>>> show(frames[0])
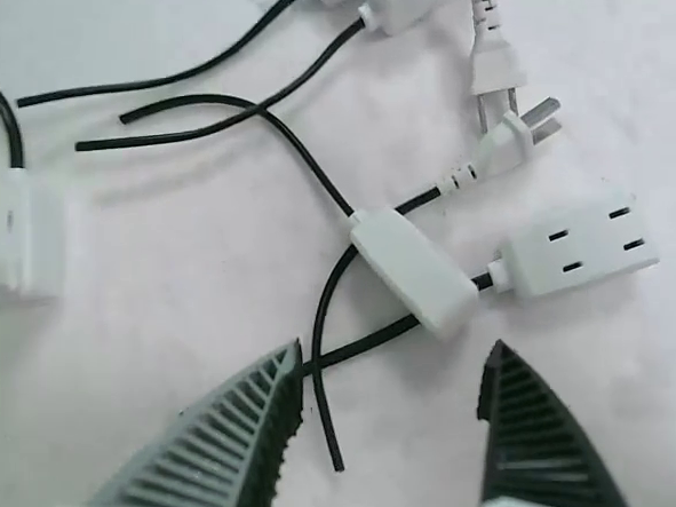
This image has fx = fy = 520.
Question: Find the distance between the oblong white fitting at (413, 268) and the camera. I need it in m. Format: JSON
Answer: {"estimate_m": 0.187}

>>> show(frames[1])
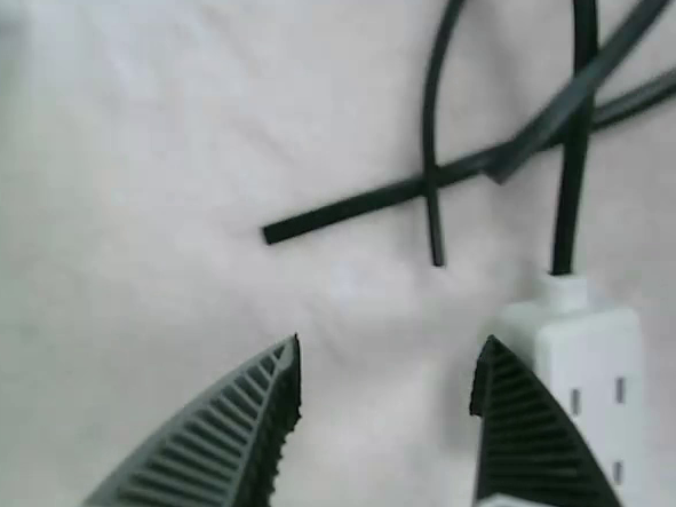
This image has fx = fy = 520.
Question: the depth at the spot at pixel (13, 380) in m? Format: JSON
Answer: {"estimate_m": 0.141}

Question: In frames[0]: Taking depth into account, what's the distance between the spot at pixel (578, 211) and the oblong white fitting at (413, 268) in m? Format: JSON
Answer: {"estimate_m": 0.061}

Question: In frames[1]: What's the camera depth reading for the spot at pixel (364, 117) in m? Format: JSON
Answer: {"estimate_m": 0.116}

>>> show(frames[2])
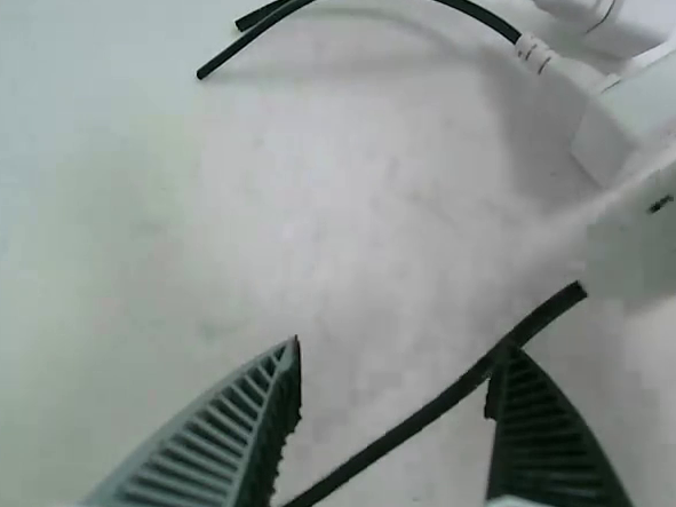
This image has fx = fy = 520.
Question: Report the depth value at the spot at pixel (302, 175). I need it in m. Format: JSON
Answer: {"estimate_m": 0.177}

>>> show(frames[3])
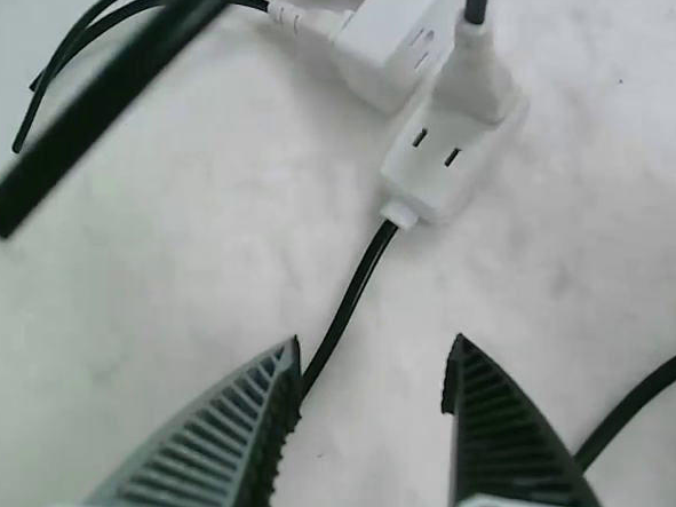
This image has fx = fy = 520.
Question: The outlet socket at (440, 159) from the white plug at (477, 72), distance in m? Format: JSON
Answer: {"estimate_m": 0.025}

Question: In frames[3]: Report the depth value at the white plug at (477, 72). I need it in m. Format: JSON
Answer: {"estimate_m": 0.129}

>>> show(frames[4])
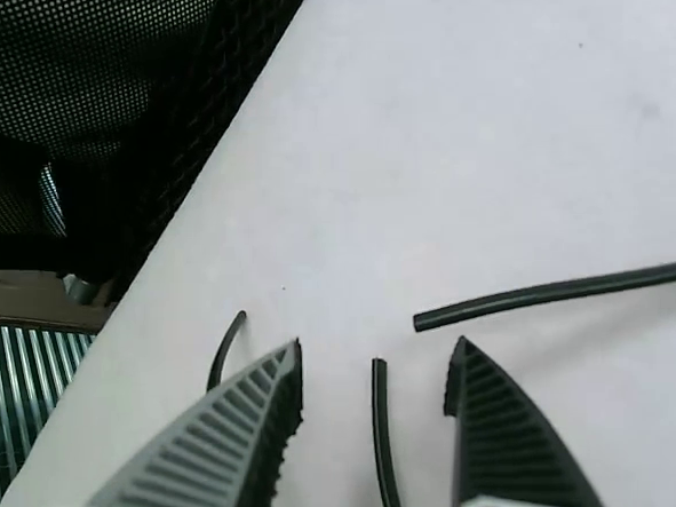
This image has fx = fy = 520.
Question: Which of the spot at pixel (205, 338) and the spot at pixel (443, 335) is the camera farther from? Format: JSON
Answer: {"estimate": "spot at pixel (205, 338)"}

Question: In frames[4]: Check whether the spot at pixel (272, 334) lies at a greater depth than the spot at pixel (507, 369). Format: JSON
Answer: {"estimate": true}

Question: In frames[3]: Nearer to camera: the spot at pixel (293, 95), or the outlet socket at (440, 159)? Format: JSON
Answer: {"estimate": "outlet socket at (440, 159)"}

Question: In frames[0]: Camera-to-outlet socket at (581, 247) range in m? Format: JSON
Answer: {"estimate_m": 0.187}

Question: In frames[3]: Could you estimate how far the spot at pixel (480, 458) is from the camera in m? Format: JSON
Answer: {"estimate_m": 0.092}

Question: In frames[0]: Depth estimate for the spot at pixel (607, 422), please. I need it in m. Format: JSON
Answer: {"estimate_m": 0.184}

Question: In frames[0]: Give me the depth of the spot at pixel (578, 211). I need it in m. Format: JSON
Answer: {"estimate_m": 0.188}

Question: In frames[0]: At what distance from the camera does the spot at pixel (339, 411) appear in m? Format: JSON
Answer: {"estimate_m": 0.189}

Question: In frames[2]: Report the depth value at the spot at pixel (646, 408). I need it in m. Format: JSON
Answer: {"estimate_m": 0.147}

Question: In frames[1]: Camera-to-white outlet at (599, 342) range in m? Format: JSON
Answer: {"estimate_m": 0.119}

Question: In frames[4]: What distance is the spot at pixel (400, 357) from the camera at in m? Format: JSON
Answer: {"estimate_m": 0.143}

